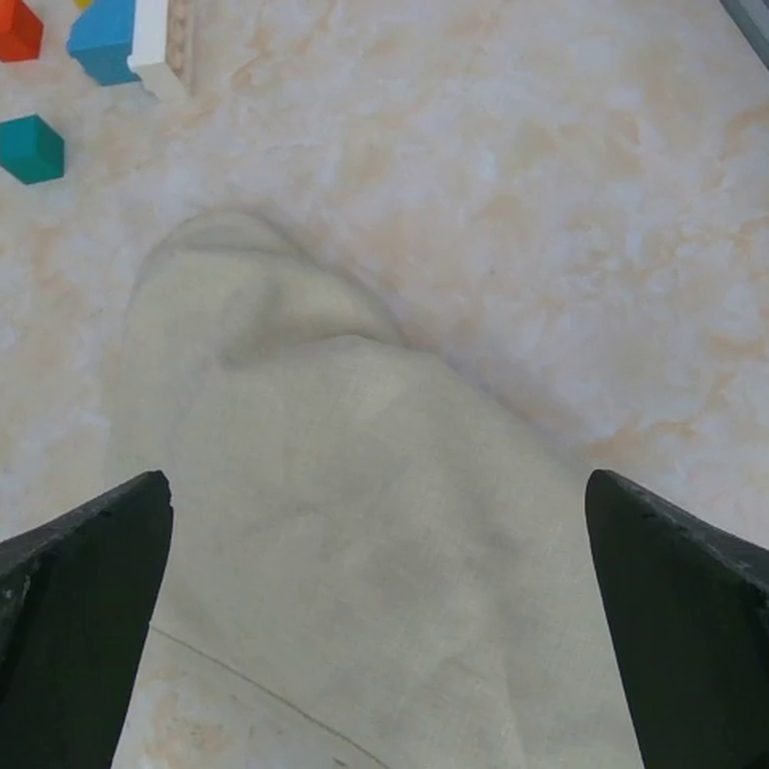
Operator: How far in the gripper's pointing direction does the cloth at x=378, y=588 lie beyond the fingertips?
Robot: 43 mm
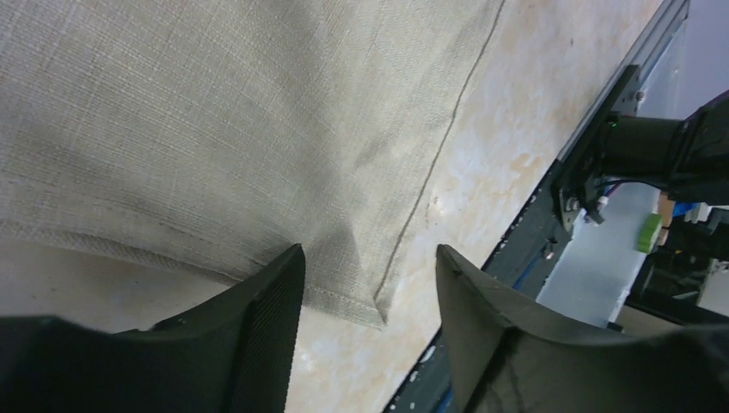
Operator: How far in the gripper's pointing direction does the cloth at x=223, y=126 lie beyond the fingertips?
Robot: 19 mm
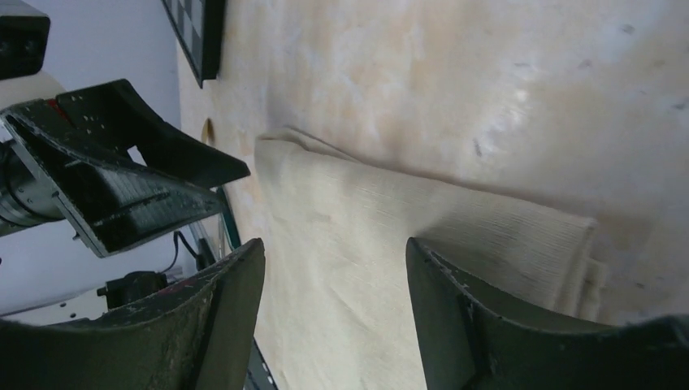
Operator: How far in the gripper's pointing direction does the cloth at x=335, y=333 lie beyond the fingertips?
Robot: 9 mm
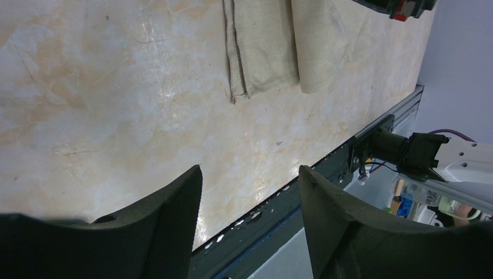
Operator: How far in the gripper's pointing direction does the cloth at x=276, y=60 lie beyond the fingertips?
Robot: 162 mm
